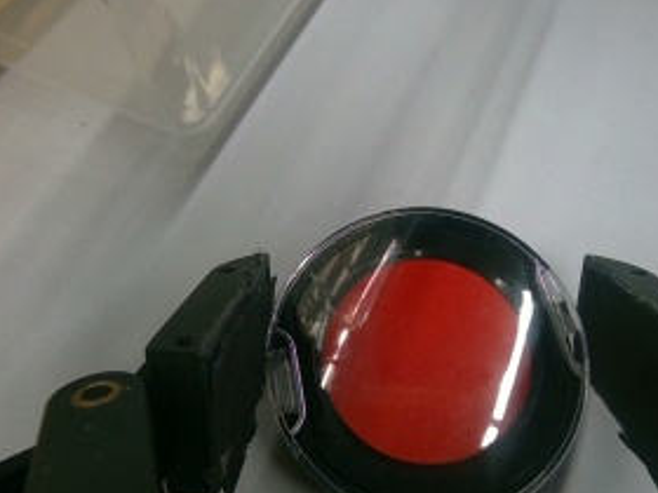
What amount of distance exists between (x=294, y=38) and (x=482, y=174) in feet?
0.23

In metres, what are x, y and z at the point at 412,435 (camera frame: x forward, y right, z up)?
(0.079, 0.013, -0.030)

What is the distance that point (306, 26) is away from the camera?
0.506ft

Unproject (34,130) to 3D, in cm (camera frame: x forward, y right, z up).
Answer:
(14.3, -7.7, 3.0)

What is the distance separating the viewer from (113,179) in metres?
0.13

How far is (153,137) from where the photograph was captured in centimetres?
13.9

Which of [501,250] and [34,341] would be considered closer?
[501,250]

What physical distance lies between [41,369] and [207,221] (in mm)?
47

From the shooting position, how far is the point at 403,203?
12.6 cm

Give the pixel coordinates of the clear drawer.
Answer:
(135, 41)

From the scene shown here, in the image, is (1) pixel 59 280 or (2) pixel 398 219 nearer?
(2) pixel 398 219

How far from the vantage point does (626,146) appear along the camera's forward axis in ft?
0.42

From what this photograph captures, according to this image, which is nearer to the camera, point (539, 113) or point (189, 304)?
point (189, 304)

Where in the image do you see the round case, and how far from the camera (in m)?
[428, 365], 0.084 m

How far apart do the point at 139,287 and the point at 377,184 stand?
0.06 meters

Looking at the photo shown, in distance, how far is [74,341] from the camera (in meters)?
0.12

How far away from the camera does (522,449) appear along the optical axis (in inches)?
3.00

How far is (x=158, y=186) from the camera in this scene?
13.3 cm
